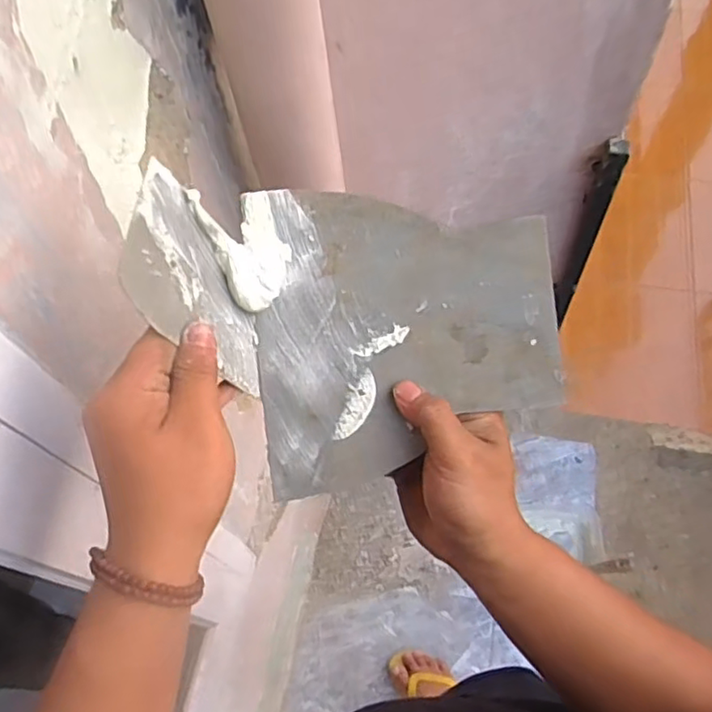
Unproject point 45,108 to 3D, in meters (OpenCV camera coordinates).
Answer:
(-0.187, -0.149, 0.374)

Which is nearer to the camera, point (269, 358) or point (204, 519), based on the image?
point (204, 519)

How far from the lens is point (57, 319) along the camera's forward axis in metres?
0.412

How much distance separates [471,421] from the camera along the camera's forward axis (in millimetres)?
378

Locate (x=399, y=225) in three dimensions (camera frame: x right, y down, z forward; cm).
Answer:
(2.7, -8.3, 39.4)

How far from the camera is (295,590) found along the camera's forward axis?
1269 mm

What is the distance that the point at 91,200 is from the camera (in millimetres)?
431

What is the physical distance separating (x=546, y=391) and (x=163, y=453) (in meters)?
0.225

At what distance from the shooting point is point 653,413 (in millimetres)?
1583

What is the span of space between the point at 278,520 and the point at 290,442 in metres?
0.686

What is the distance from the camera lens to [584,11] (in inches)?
27.02

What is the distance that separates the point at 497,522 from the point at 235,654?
0.641 metres

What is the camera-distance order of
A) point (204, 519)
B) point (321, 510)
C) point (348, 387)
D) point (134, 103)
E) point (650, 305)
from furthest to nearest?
point (650, 305) → point (321, 510) → point (134, 103) → point (348, 387) → point (204, 519)

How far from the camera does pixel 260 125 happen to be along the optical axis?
0.542m

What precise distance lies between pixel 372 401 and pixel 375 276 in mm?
79

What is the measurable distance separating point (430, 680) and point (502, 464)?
1033 mm

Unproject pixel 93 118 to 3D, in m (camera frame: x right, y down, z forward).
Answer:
(-0.177, -0.160, 0.419)

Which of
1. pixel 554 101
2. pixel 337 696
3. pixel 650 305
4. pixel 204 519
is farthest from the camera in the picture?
pixel 650 305

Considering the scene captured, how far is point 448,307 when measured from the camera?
15.23 inches

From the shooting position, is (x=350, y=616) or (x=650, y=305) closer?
(x=350, y=616)

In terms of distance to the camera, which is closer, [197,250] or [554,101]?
[197,250]

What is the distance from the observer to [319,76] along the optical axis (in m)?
0.531

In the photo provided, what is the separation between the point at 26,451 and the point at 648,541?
133.1 centimetres
